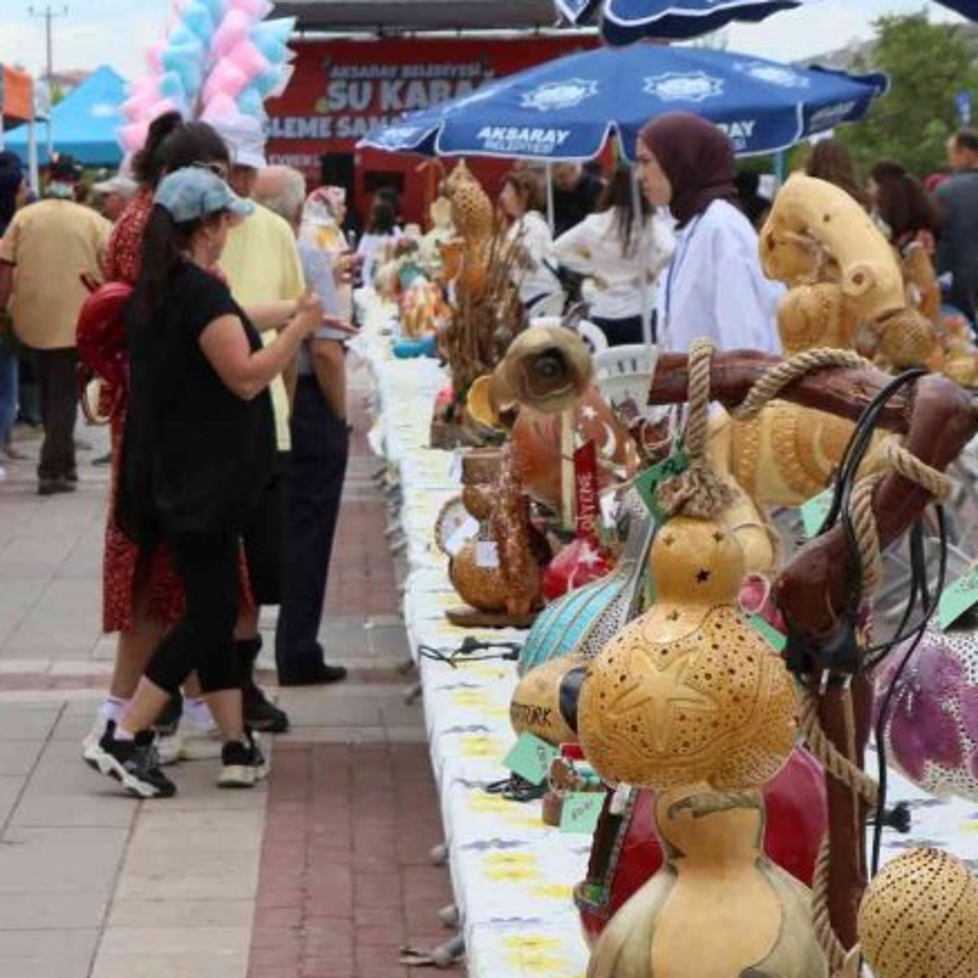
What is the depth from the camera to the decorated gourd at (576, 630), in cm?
377.9
